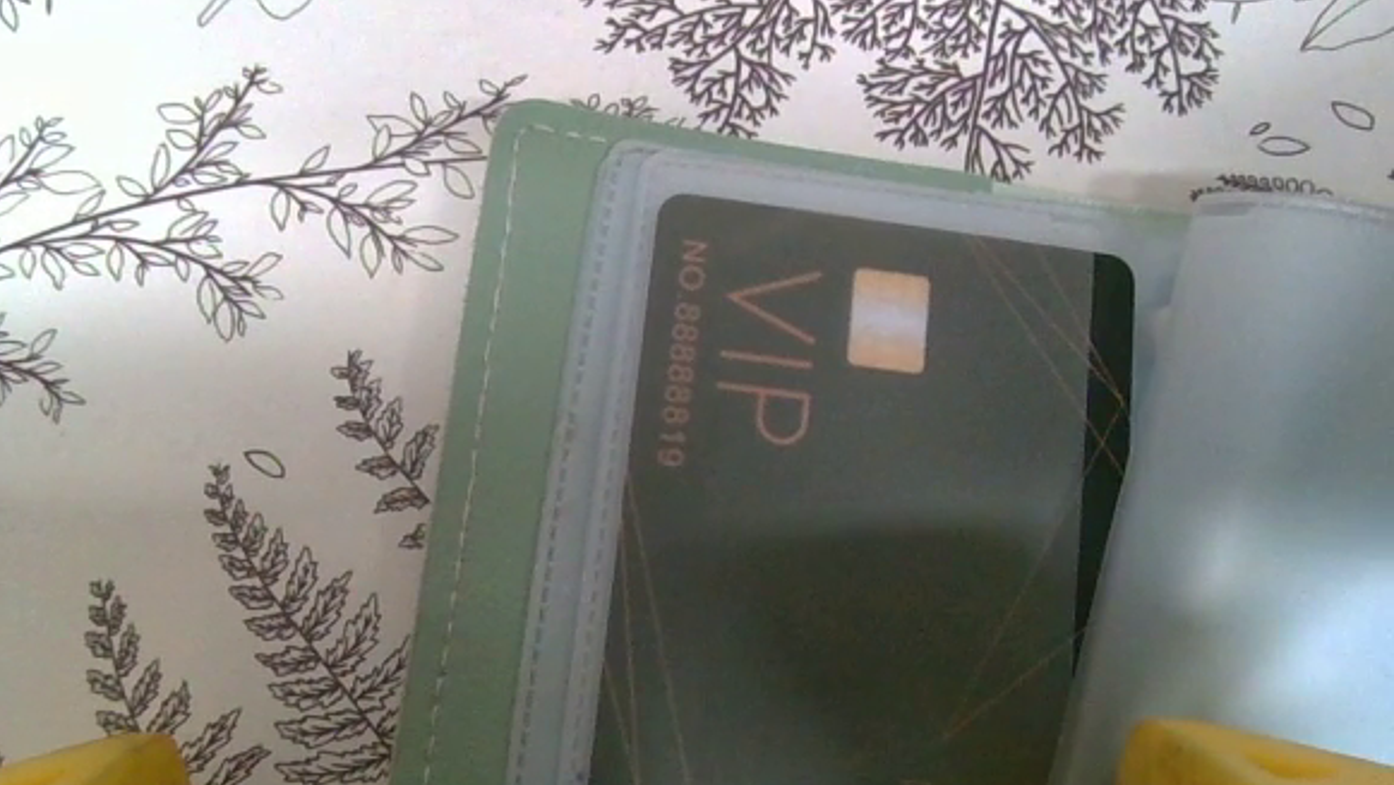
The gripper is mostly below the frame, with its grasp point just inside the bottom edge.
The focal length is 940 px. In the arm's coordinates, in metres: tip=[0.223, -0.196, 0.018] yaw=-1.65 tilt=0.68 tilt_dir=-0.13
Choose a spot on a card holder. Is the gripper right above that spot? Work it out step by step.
Card holder: at (459, 572)
Going straight down, the gripper lands at: (652, 771)
Gap right in the image ≈ -0.020 m
Gap up in the image ≈ 0.020 m
Image right, in the arm's axes = (cos(yaw), sin(yaw)) = (cos(-1.65), sin(-1.65)) = (-0.079, -0.997)
Image up, in the arm's axes = (-sin(yaw), cos(yaw)) = (0.997, -0.079)
Move = gap right * image right + gap up * image up = -0.020 * (-0.079, -0.997) + 0.020 * (0.997, -0.079) = (0.022, 0.018) m
Goal = tip + move = (0.223, -0.196) + (0.022, 0.018) = (0.245, -0.178) m
Length of the move = sqrt(0.022^2 + 0.018^2) = 0.028 m
Lined up (within 0.02 m)? 0.028 >= 0.02, so no
